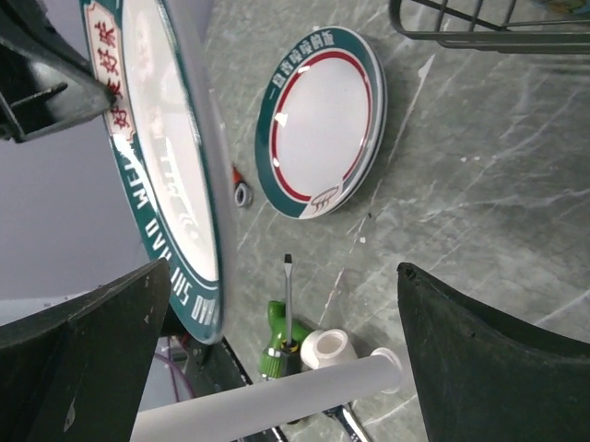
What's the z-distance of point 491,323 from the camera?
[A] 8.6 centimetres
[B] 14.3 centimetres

A

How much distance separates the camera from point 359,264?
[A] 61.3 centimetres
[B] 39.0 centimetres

B

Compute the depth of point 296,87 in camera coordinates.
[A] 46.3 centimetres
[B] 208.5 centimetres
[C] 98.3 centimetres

A

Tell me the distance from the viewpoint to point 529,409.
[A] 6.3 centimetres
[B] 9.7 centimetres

A

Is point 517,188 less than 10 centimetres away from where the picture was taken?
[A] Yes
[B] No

B

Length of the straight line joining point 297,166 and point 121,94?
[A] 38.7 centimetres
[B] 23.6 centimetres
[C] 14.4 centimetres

B

